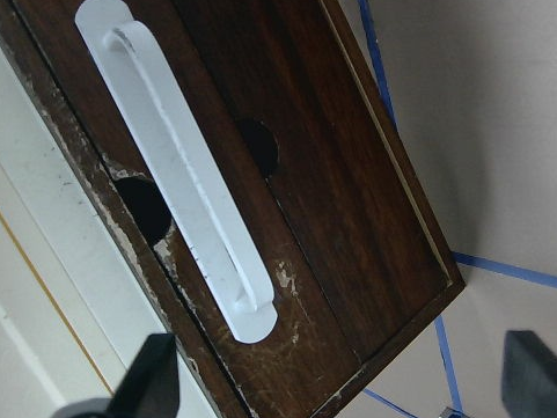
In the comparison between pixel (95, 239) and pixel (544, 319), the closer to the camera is pixel (95, 239).
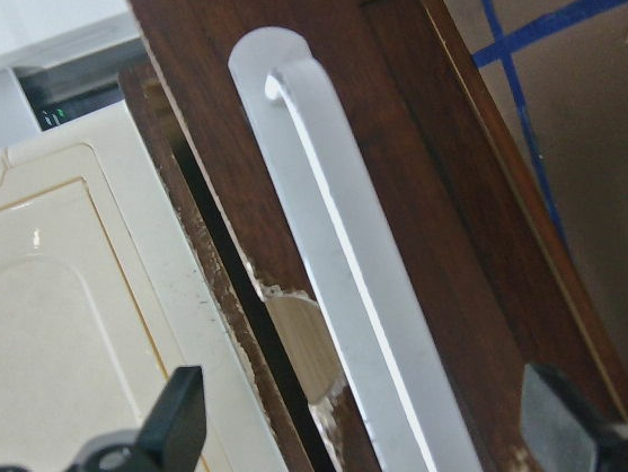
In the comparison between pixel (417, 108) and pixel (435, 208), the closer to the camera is pixel (435, 208).
